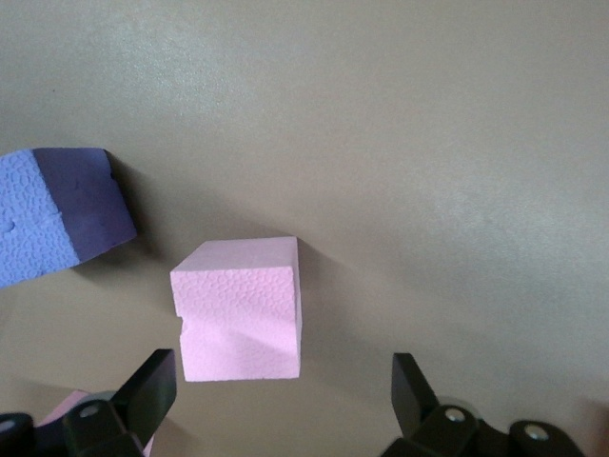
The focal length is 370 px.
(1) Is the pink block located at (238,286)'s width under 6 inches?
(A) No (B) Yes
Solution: (B)
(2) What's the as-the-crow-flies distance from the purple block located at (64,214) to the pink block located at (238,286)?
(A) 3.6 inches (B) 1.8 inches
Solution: (A)
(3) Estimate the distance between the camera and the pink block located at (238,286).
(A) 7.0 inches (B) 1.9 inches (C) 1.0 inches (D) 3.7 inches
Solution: (A)
